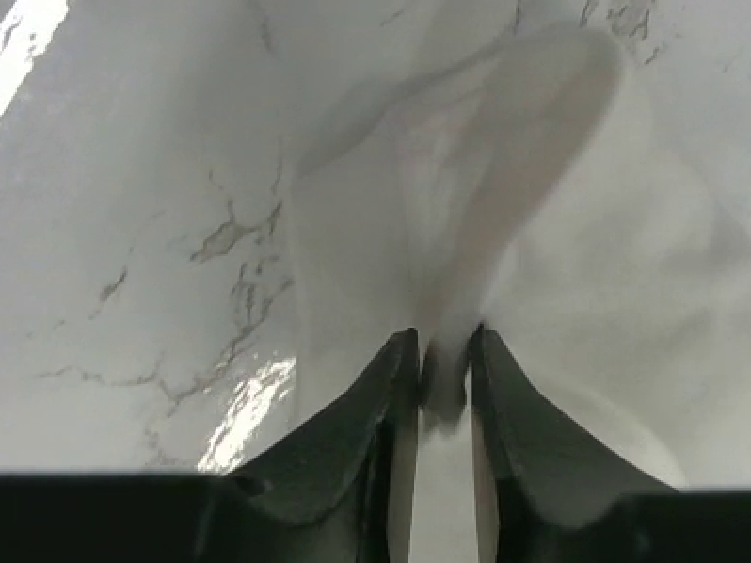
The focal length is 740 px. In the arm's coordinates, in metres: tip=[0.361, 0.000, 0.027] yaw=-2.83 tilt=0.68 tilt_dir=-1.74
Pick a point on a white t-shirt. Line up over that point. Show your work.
White t-shirt: at (627, 273)
Spot straight below the gripper: (434, 342)
Error right in the picture: about 0.049 m
Error up in the picture: about 0.007 m
Picture right, in the arm's axes = (cos(yaw), sin(yaw)) = (cos(-2.83), sin(-2.83)) = (-0.952, -0.307)
Picture up, in the arm's axes = (-sin(yaw), cos(yaw)) = (0.307, -0.952)
Move = error right * picture right + error up * picture up = 0.049 * (-0.952, -0.307) + 0.007 * (0.307, -0.952) = (-0.044, -0.022) m
Target = tip + move = (0.361, 0.000) + (-0.044, -0.022) = (0.317, -0.022) m
Length of the move = sqrt((-0.044)^2 + (-0.022)^2) = 0.049 m
Lined up before the move (within 0.02 m)? 0.049 >= 0.02, so no
